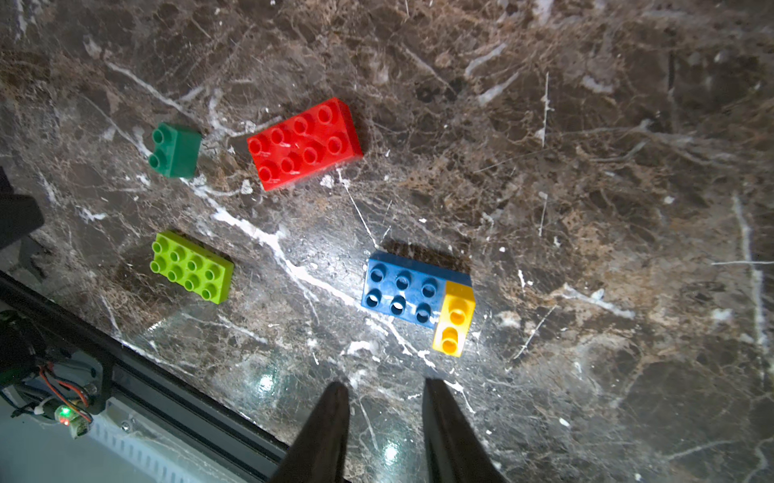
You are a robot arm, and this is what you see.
Looking at the gripper, is the yellow brick located at (x=458, y=307) off to its left or its right? Answer: right
Which side of the fingers is the wide blue brick located at (x=404, y=289) on, and how far over? Report lengths in m. Answer: right: 0.010 meters
Please say distance from gripper finger tip until the lime-green brick located at (x=192, y=267). Report lengths in m. Answer: about 0.190 meters
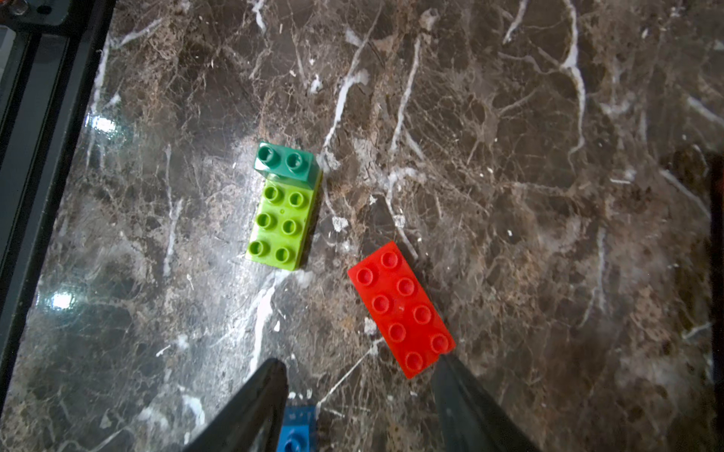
Looking at the gripper, is the red lego brick located at (x=403, y=313) off to its left or its right? Answer: right
Which side of the fingers is the lime-green brick located at (x=283, y=219) on, and how far over? Report lengths in m. Answer: left: 0.050 meters
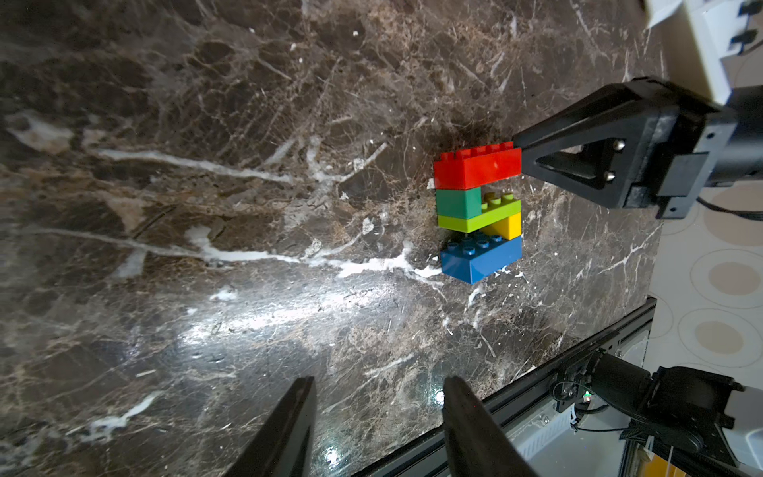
Looking at the gripper, is the blue brick located at (x=473, y=259) off to its left or its right? Answer: right
